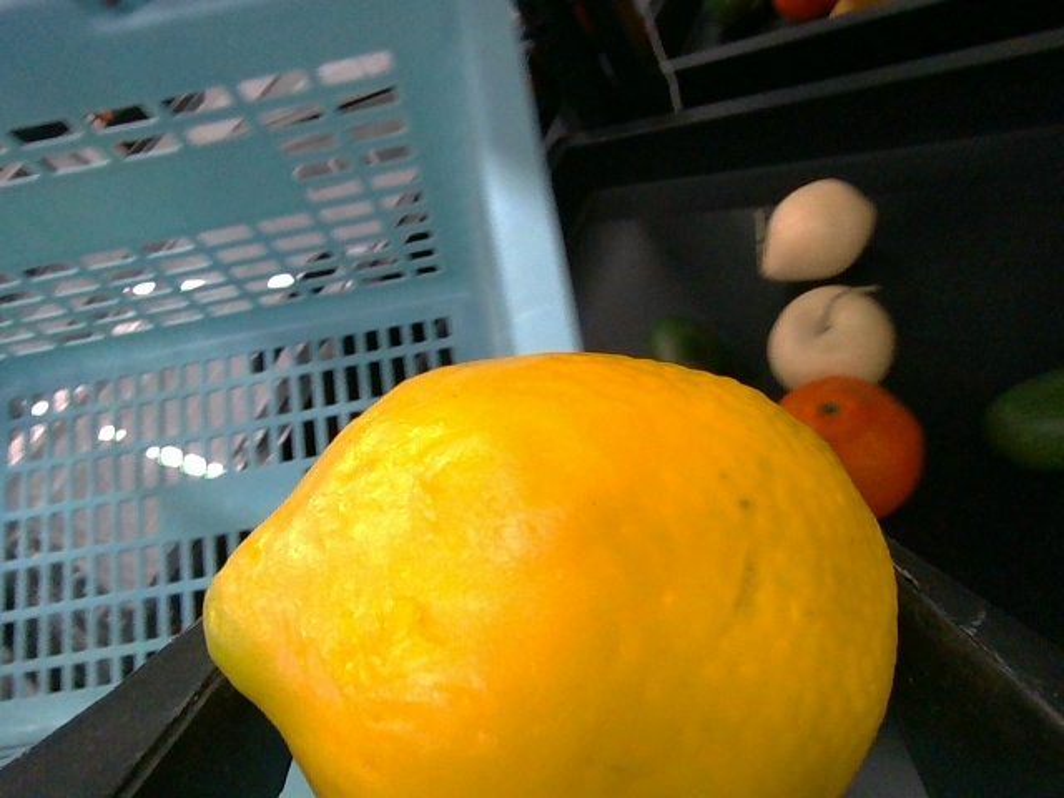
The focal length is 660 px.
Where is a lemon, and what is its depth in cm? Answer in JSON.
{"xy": [562, 574], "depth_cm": 5.8}
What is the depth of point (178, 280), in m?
0.331
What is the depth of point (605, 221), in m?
0.815
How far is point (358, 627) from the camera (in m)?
0.061
